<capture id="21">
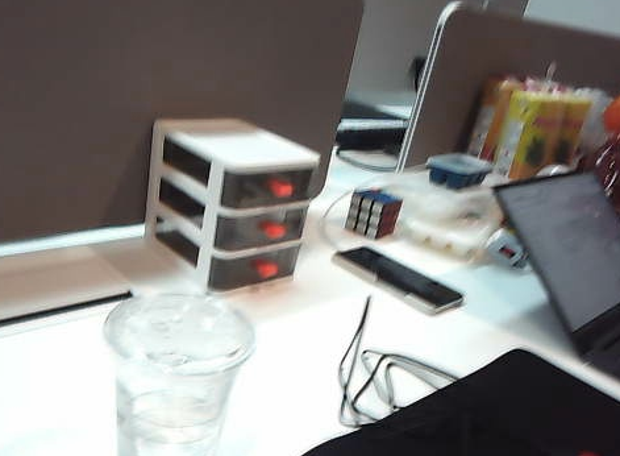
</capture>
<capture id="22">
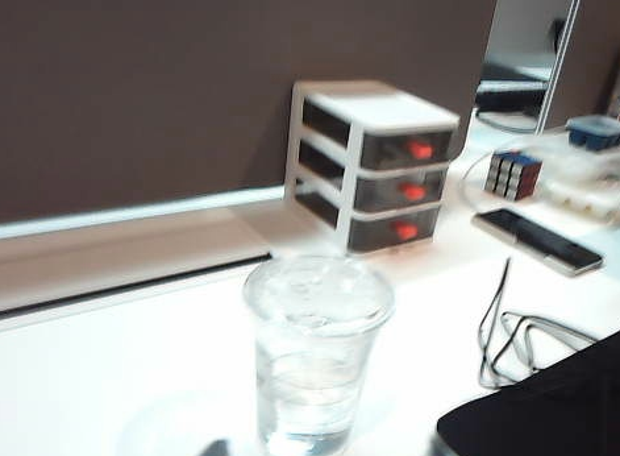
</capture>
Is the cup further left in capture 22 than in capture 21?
no
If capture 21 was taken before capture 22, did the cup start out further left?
yes
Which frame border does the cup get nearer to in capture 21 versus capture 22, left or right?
left
